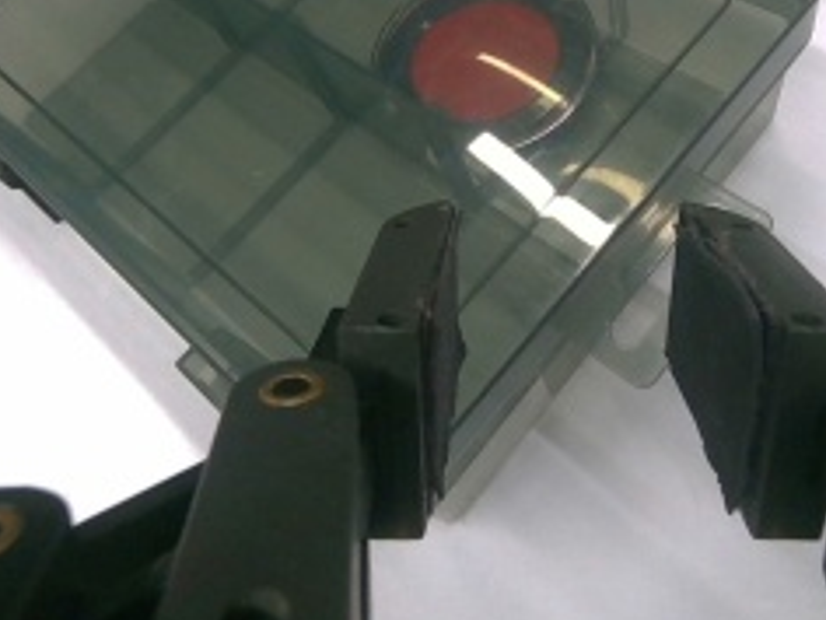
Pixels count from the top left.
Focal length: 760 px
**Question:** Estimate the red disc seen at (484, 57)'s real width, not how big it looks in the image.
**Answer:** approx. 1.6 in

